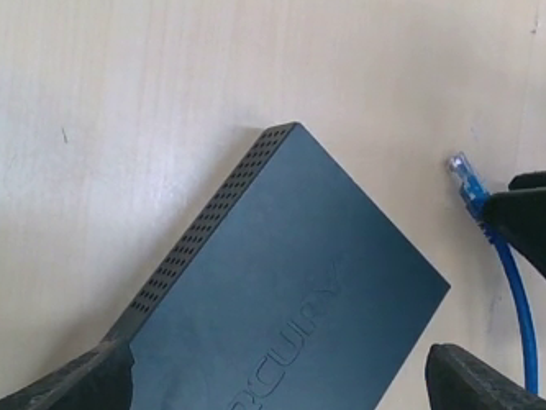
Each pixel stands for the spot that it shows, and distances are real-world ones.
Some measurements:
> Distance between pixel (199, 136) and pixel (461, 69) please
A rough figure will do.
Best guess: 5 in.
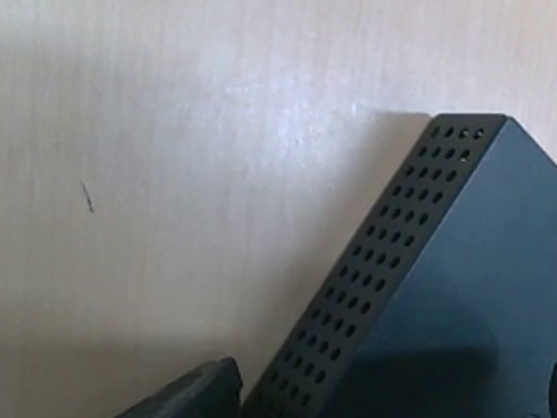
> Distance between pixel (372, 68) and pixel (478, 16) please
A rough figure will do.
Best guess: 1 in.
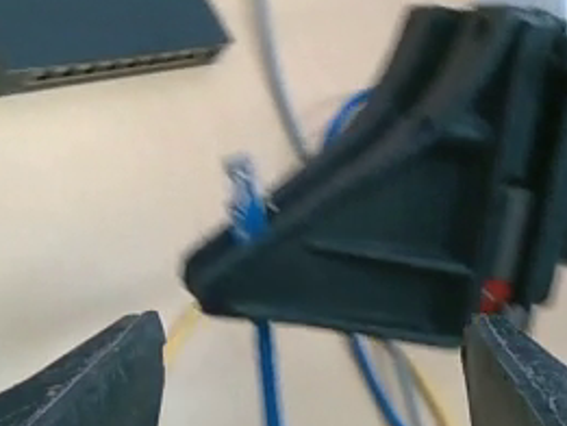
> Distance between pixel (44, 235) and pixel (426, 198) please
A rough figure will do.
Best guess: 9 in.
